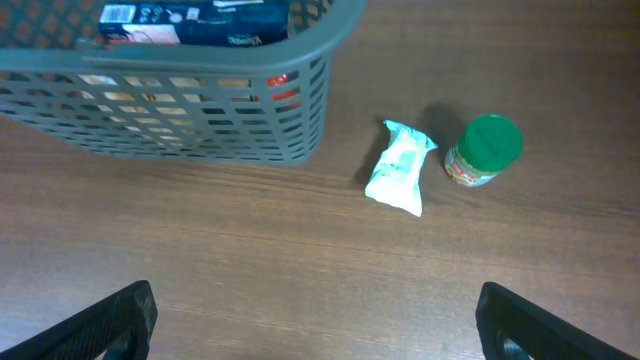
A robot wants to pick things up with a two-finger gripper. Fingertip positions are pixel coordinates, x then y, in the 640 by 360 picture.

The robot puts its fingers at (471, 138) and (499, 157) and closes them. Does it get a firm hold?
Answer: No

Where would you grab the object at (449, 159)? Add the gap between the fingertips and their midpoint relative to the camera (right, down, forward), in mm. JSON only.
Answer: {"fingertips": [[456, 128], [512, 173]], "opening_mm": 86, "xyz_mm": [206, -36, 399]}

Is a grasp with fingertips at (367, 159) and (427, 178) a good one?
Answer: Yes

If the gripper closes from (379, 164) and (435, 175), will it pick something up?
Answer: No

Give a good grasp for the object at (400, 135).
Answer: [[370, 162], [425, 177]]

